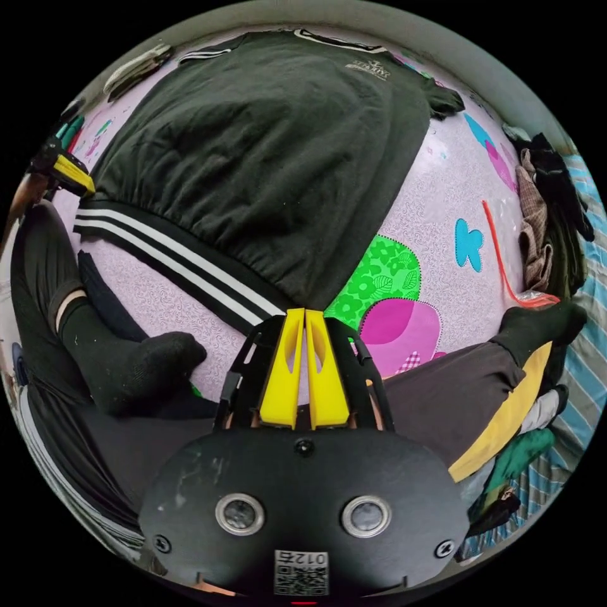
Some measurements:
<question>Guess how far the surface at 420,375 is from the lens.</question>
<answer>8.7 in.</answer>
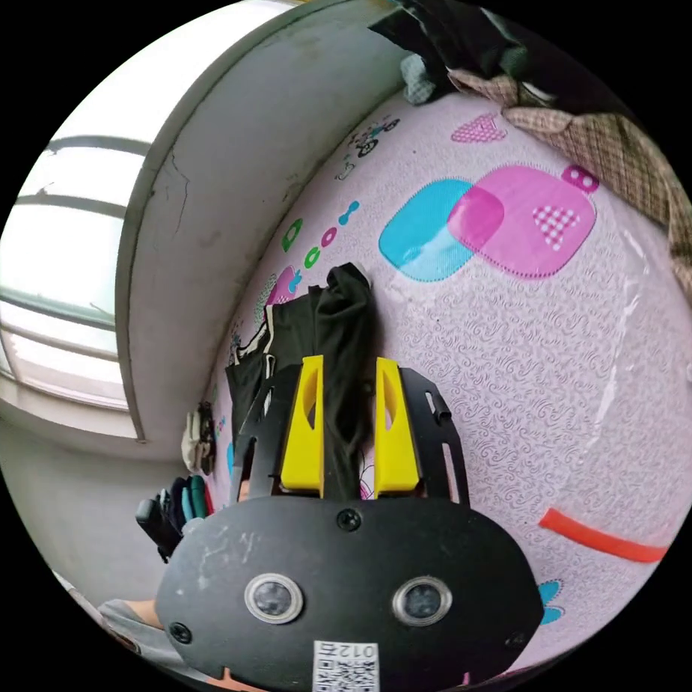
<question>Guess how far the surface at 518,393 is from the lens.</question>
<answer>6.1 in.</answer>
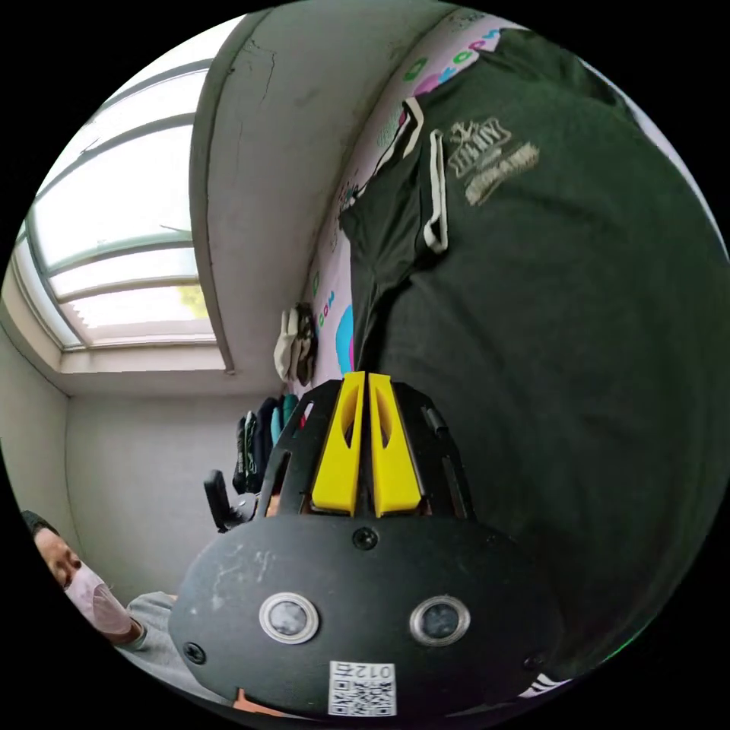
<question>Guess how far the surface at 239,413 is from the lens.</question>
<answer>76.8 in.</answer>
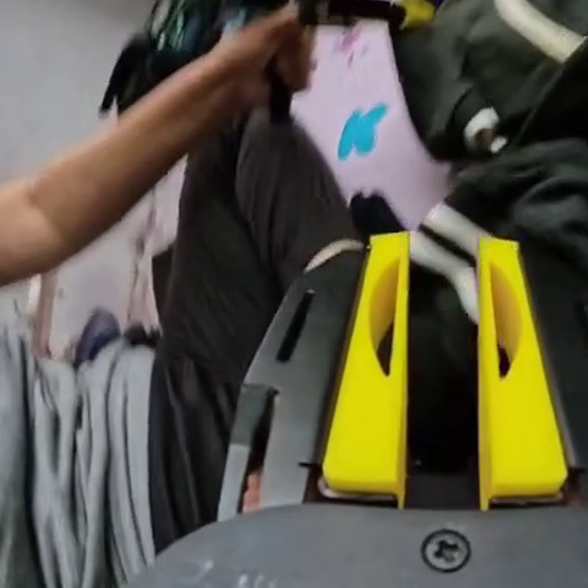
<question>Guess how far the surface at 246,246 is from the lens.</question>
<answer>19.9 in.</answer>
